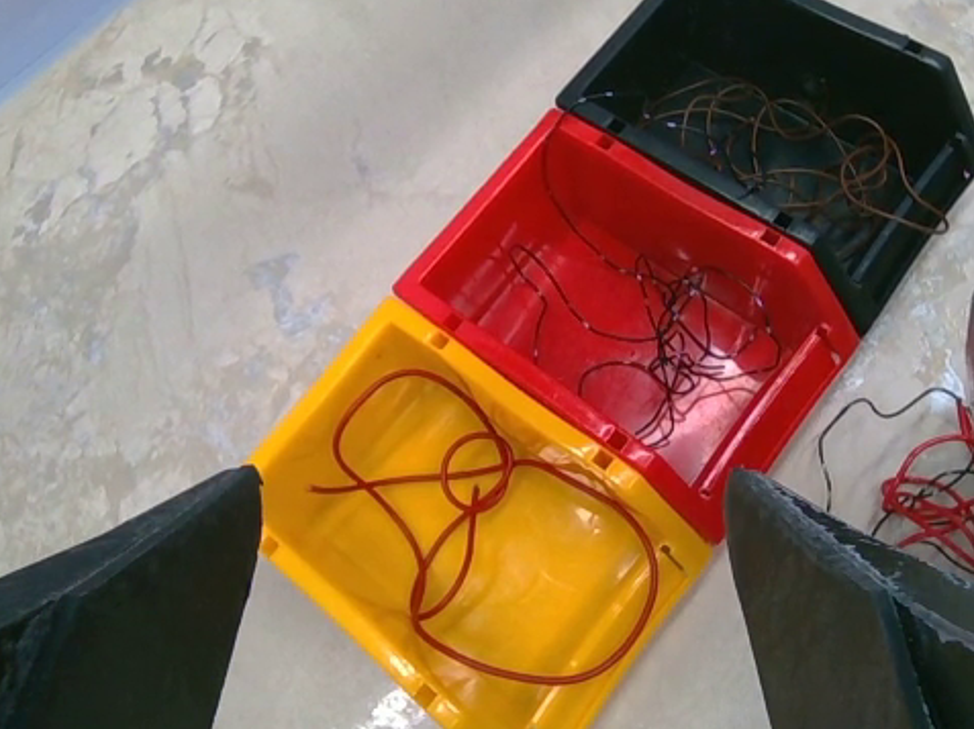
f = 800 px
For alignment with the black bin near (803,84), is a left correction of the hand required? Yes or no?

no

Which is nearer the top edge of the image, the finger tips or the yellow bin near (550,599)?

the finger tips

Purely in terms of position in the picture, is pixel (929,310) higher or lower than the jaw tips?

higher

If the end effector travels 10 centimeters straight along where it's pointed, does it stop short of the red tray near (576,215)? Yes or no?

yes

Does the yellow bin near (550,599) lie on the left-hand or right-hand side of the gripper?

right

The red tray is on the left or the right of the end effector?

right

